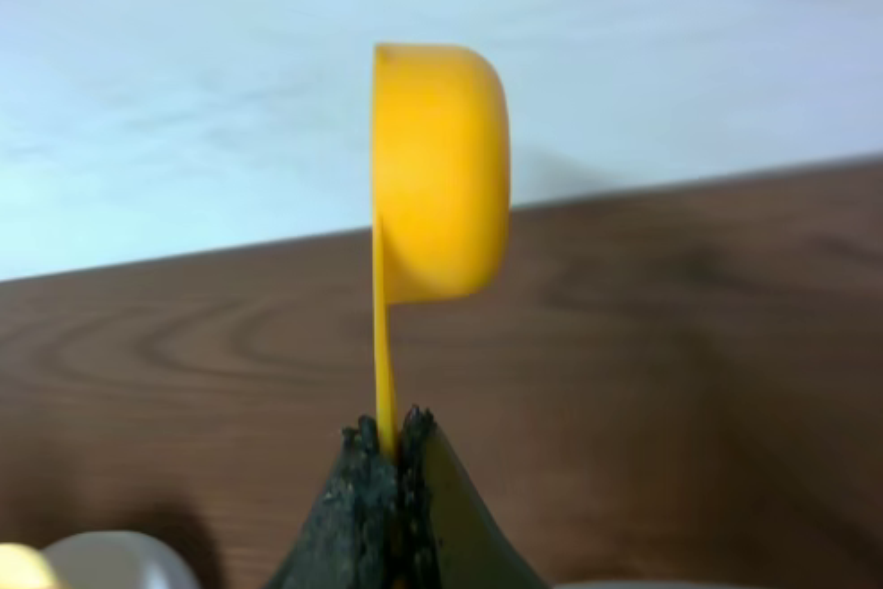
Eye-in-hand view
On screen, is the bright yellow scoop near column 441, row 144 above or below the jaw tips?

Above.

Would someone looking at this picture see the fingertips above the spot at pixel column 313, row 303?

No.

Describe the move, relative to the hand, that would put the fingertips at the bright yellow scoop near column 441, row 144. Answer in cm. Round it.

Right: 1 cm, up: 5 cm, forward: 5 cm.

